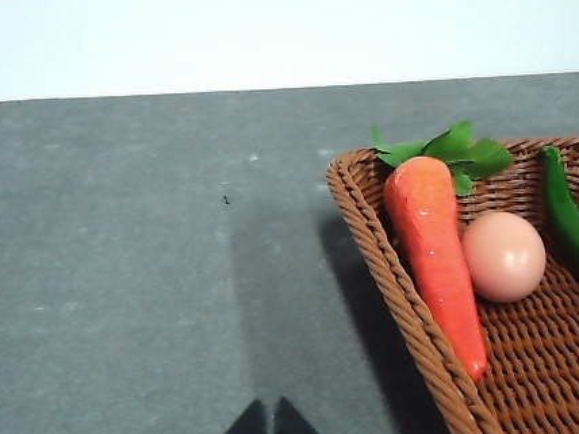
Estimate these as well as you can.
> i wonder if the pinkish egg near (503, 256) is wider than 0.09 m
no
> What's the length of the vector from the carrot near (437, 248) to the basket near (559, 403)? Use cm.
9.3 cm
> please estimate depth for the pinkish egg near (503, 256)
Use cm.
31.7 cm
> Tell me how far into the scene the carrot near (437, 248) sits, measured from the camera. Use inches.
12.5 in
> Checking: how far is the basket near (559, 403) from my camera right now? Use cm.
27.5 cm
